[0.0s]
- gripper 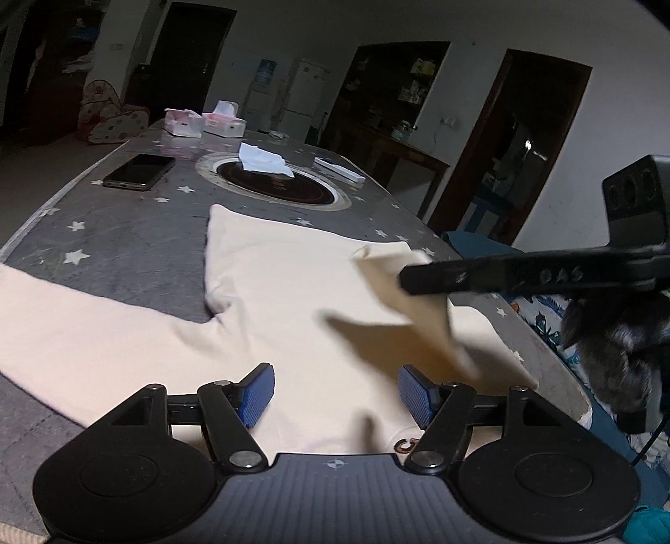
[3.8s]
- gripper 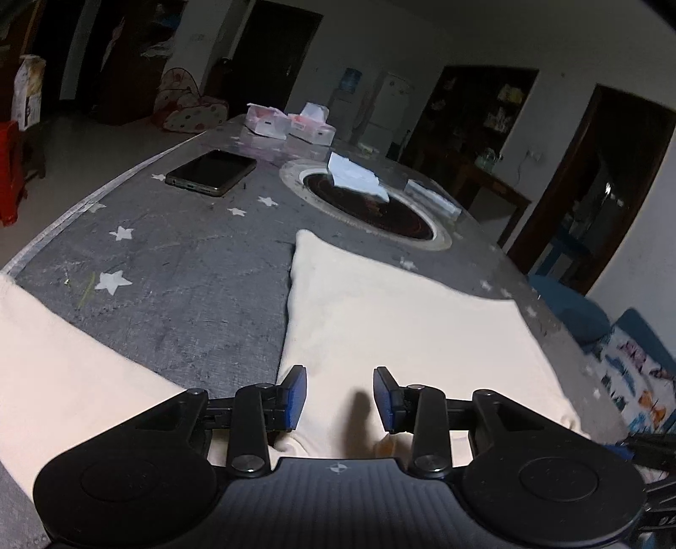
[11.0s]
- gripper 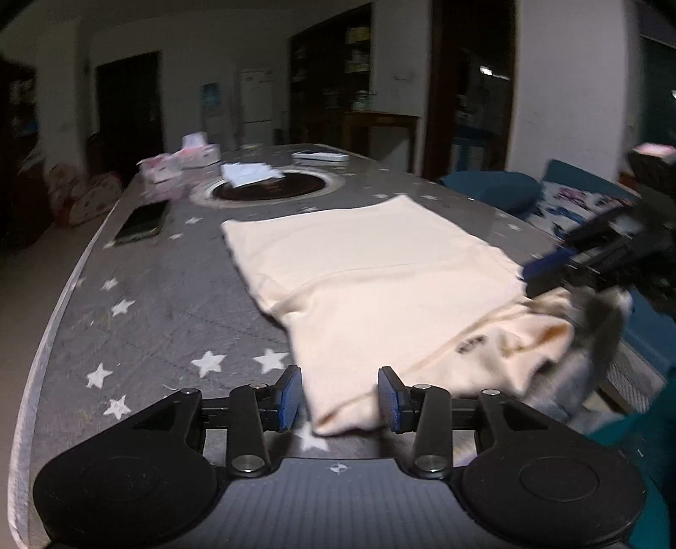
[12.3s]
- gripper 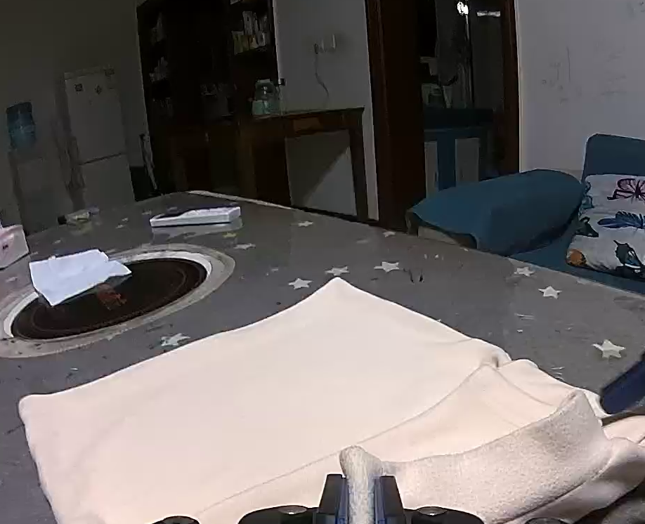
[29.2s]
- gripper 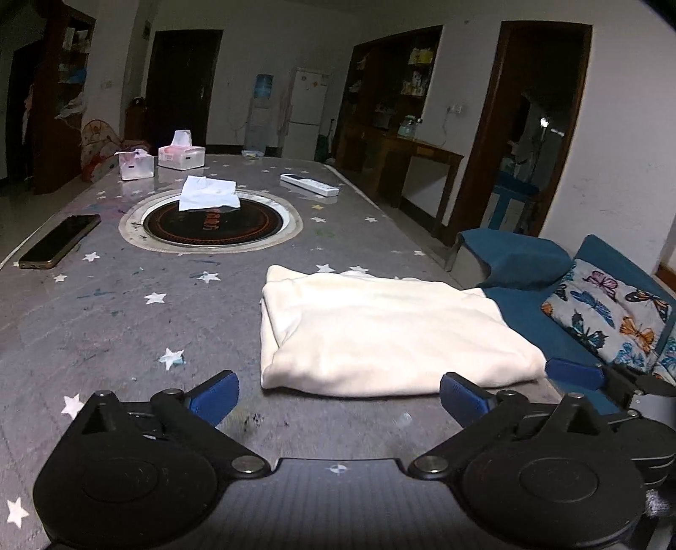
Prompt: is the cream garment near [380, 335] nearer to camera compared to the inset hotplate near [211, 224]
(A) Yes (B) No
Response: A

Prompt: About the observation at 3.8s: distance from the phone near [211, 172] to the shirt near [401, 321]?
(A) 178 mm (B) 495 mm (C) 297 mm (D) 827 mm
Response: C

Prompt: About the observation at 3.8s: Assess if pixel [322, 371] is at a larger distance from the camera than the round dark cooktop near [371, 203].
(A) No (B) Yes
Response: A

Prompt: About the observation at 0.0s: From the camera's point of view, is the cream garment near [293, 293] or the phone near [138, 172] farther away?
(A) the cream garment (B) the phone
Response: B

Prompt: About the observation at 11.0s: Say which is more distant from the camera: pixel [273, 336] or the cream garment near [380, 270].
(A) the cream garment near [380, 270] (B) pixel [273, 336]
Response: A

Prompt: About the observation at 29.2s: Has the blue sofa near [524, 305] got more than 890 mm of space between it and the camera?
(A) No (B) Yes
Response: B

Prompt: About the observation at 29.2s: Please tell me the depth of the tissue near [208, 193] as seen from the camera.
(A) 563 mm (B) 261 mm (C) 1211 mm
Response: A

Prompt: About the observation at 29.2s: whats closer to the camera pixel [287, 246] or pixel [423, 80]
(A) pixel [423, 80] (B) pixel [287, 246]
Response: B

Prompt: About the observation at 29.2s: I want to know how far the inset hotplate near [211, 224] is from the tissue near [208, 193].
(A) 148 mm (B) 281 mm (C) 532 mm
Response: A

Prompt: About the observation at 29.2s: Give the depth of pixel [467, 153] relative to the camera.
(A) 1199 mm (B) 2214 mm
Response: B

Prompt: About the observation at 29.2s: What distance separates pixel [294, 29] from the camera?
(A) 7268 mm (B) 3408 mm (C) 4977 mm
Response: B

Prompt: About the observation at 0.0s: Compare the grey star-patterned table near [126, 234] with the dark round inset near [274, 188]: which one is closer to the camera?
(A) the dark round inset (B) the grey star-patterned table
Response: B

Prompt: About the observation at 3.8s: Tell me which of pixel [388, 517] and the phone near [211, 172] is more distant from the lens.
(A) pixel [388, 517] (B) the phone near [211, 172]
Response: B

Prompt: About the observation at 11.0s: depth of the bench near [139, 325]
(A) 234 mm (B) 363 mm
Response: A

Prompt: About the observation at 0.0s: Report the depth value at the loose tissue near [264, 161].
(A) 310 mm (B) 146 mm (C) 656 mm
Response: C

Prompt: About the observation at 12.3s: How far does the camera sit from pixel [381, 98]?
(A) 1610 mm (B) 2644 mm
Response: B

